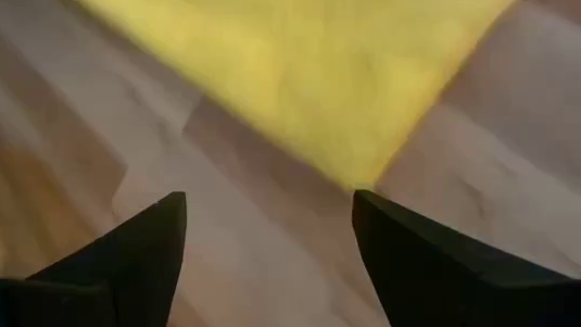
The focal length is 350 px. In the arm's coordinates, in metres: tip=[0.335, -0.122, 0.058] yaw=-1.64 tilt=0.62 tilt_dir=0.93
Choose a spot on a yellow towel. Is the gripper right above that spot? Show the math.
Yellow towel: at (324, 36)
Spot straight below the gripper: (335, 181)
Error right in the image ≈ -0.006 m
Error up in the image ≈ 0.068 m
Image right, in the arm's axes = (cos(yaw), sin(yaw)) = (cos(-1.64), sin(-1.64)) = (-0.069, -0.998)
Image up, in the arm's axes = (-sin(yaw), cos(yaw)) = (0.998, -0.069)
Move = error right * image right + error up * image up = -0.006 * (-0.069, -0.998) + 0.068 * (0.998, -0.069) = (0.068, 0.001) m
Target = tip + move = (0.335, -0.122) + (0.068, 0.001) = (0.403, -0.121) m
Length of the move = sqrt(0.068^2 + 0.001^2) = 0.068 m
Lined up (within 0.02 m)? 0.068 >= 0.02, so no
